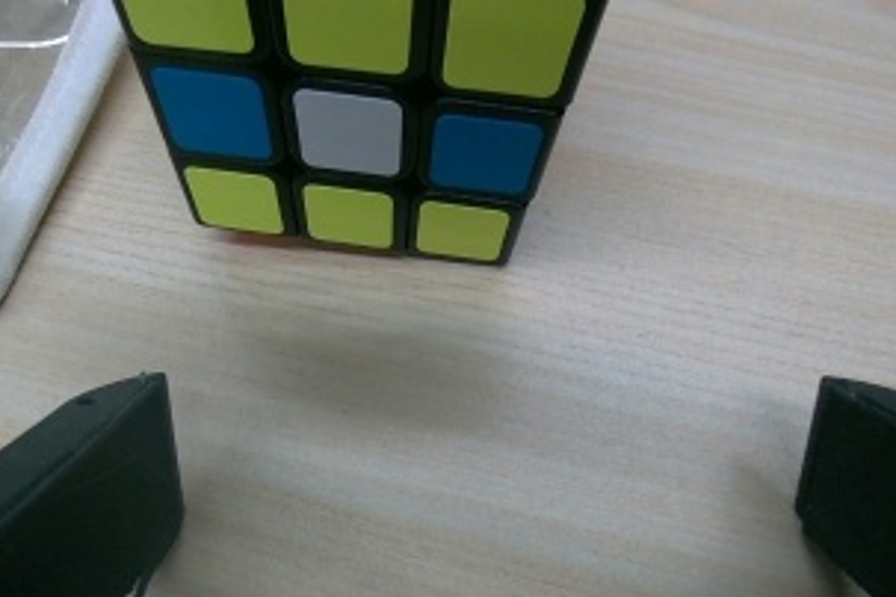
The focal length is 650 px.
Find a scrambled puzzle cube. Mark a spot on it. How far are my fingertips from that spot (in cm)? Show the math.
Where the fingertips would meet: pixel (481, 391), depth ≈ 11.2 cm
Scrambled puzzle cube: pixel (359, 113), depth ≈ 8.6 cm
Ahead = object depth - fingertip depth = 8.6 - 11.2 = -2.6 cm
Right of the fingertips ≈ -1.8 cm
Down from the fingertips ≈ -3.9 cm
Distance = √(ahead² + right² + down²) = √((-2.6)² + (-1.8)² + (-3.9)²) = 5.0 cm
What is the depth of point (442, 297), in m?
0.114
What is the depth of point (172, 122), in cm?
9.1
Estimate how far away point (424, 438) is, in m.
0.102
